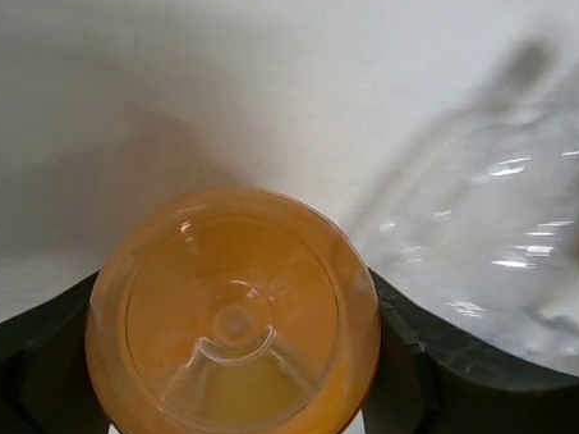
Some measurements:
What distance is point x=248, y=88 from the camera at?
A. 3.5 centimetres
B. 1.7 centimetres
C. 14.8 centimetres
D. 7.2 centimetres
C.
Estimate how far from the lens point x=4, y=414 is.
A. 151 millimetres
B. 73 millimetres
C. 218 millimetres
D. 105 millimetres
B.
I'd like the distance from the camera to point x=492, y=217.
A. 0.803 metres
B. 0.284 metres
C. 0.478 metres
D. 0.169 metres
B.
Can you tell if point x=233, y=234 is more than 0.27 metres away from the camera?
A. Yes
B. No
B.
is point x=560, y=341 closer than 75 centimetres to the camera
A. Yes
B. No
A.
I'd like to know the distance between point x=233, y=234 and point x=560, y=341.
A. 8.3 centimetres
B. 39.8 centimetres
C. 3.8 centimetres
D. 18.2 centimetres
B.
